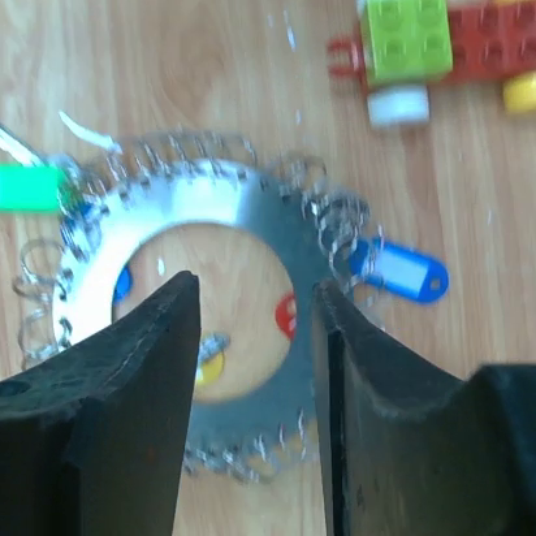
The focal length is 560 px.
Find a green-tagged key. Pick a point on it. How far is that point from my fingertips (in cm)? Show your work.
Where the fingertips would meet: at (253, 288), depth ≈ 14.9 cm
Green-tagged key: at (14, 187), depth ≈ 26.0 cm
Ahead = object depth - fingertip depth = 26.0 - 14.9 = 11.1 cm
Right of the fingertips ≈ -11.6 cm
Down from the fingertips ≈ -3.3 cm
Distance = √(ahead² + right² + down²) = √(11.1² + (-11.6)² + (-3.3)²) = 16.4 cm
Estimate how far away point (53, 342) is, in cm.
26.4
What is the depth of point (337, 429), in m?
0.09
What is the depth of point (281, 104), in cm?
26.9
